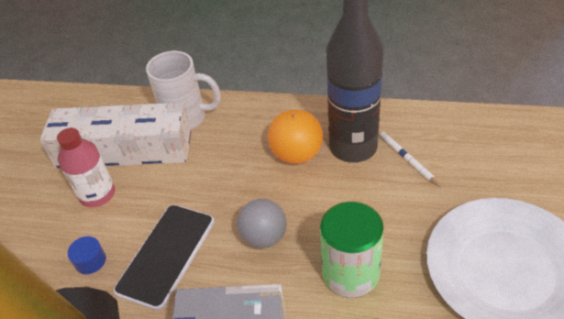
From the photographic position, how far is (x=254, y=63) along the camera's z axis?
209.7 cm

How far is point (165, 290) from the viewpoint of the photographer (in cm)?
76.1

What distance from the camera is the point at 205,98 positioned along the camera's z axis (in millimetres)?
1018

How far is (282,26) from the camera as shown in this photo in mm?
2236

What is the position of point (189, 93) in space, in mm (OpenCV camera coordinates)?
(-143, -102, 923)

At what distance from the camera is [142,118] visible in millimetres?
901

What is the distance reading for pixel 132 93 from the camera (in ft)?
3.42

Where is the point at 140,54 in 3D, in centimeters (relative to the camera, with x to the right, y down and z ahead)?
(-51.6, -38.4, 218.3)

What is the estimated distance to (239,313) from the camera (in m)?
0.66

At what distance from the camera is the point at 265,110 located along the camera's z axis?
98.6 centimetres

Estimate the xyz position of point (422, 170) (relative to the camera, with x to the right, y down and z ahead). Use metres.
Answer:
(0.206, 0.015, 0.860)

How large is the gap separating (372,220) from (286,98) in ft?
1.23

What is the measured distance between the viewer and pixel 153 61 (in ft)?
3.05
